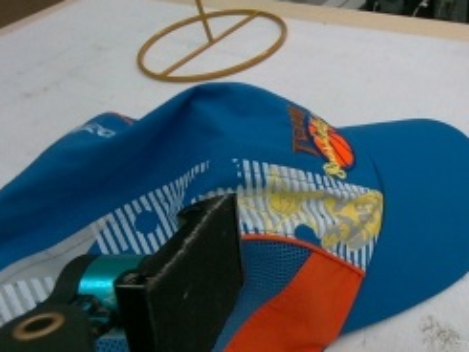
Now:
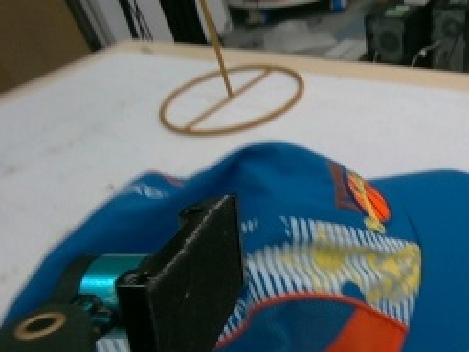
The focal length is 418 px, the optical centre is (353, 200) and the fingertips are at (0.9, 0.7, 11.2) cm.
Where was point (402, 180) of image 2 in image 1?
[373, 128]
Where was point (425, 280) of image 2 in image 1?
[386, 227]
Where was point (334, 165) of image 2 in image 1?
[295, 108]
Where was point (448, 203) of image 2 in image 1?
[419, 152]
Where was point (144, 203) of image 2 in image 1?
[93, 141]
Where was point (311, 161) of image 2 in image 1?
[269, 103]
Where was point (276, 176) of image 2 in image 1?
[230, 117]
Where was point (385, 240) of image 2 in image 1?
[345, 185]
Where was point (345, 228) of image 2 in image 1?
[302, 172]
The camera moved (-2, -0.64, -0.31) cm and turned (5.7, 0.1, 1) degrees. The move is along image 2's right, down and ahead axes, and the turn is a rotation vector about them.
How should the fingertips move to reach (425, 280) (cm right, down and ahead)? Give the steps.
In image 1: (386, 227)
Lens distortion: small
Without the rotation = (386, 227) rotated by (-5.7, -0.1, -1) degrees = (386, 269)
Disparity in x = 386 - 425 = -39 px
Pixels from centre = 386 - 353 = 33 px
Depth = (focal length * move right - pixels from centre * move ahead) / disparity = (418 * (-2) - 33 * (-0.31)) / (-39) = (-836 - (-10.23)) / (-39) = -825.77 / (-39) = 21.2 cm
Right of the camera = (x - centre x) * depth / focal length = (425 - 353) * 21.2 / 418 = 3.7 cm
Down from the camera = (y - centre y) * depth / focal length = (280 - 200) * 21.2 / 418 = 4.1 cm
Offset = (right, down, depth) - fingertips = (3.7, 4.1, 21.2) - (0.9, 0.7, 11.2) = (2.8, 3.4, 10.0) cm
If I closed now, would that point be between the fingertips? no
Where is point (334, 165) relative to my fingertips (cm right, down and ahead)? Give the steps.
In image 1: (295, 108)
Lens distortion: small
Without the rotation = (295, 108) rotated by (-5.7, -0.1, -1) degrees = (294, 152)
Disparity in x = 294 - 334 = -40 px
Pixels from centre = 294 - 353 = -59 px
Depth = (focal length * move right - pixels from centre * move ahead) / disparity = (418 * (-2) - (-59) * (-0.31)) / (-40) = (-836 - 18.29) / (-40) = -854.29 / (-40) = 21.4 cm
Right of the camera = (x - centre x) * depth / focal length = (334 - 353) * 21.4 / 418 = -1.0 cm
Down from the camera = (y - centre y) * depth / focal length = (165 - 200) * 21.4 / 418 = -1.8 cm
Offset = (right, down, depth) - fingertips = (-1.0, -1.8, 21.4) - (0.9, 0.7, 11.2) = (-1.9, -2.5, 10.2) cm
If I closed now, would that point be between the fingertips? no
